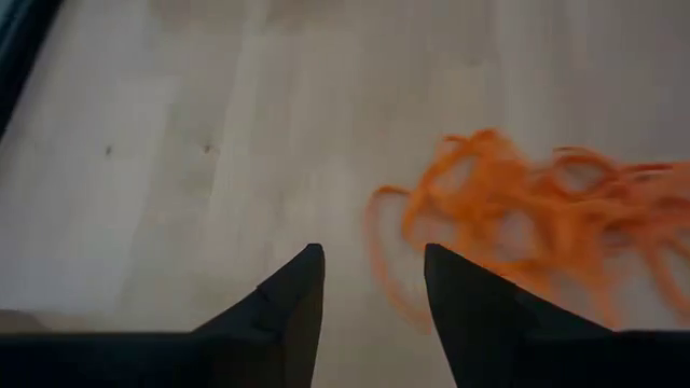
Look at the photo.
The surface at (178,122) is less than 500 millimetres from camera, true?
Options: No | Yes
Yes
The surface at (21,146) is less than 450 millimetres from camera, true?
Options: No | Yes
Yes
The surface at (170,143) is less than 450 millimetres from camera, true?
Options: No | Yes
Yes
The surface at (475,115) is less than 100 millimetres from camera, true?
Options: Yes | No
No
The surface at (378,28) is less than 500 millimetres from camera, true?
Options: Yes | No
Yes
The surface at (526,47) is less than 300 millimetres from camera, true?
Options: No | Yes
Yes
